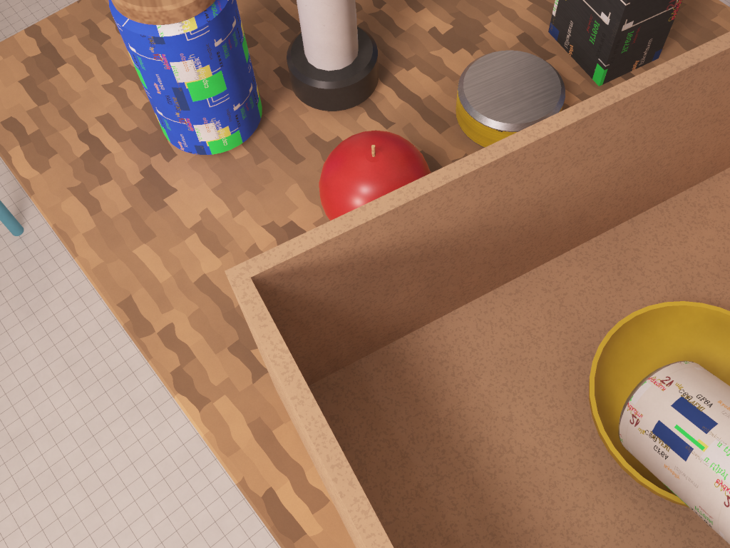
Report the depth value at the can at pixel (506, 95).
About 0.588 meters.
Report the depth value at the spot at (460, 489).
About 0.475 meters.
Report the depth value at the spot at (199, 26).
About 0.500 meters.
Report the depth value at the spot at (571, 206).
About 0.491 meters.
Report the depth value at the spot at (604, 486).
About 0.472 meters.
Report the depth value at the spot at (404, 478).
About 0.480 meters.
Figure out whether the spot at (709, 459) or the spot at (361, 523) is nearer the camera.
Closer: the spot at (361, 523)
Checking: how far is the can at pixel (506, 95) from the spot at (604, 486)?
That's roughly 0.301 meters.
